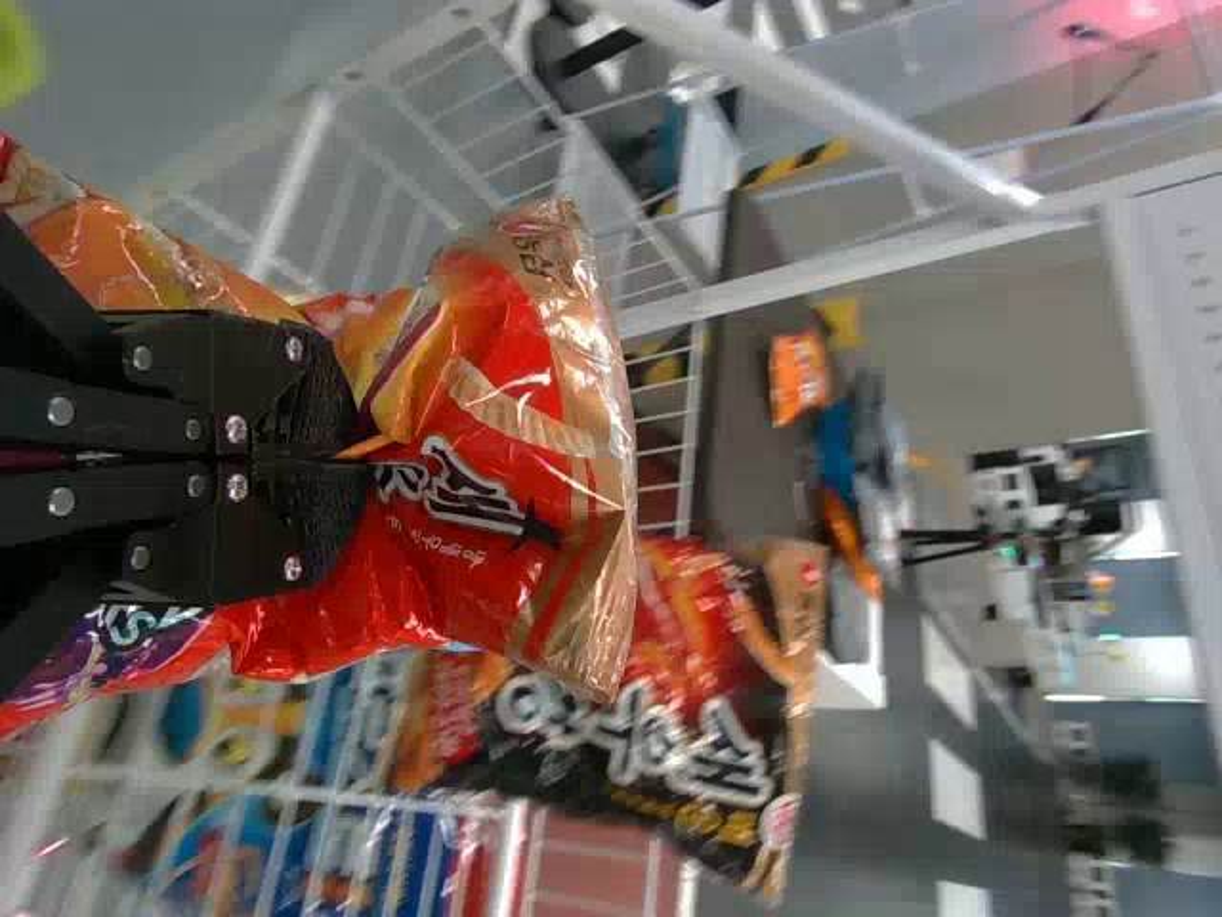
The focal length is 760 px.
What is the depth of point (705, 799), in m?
0.346
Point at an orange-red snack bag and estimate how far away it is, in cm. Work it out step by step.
Position in the image: (799, 371)
Endpoints: (800, 333), (800, 415)
Apparent size = 415 - 333 = 82 px
Real size ~ 16.5 cm
Distance from the camera = focal length * real size / apparent size = 760 * 16.5 / 82 = 152.9 cm
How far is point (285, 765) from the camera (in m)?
0.427
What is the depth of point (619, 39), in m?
2.287
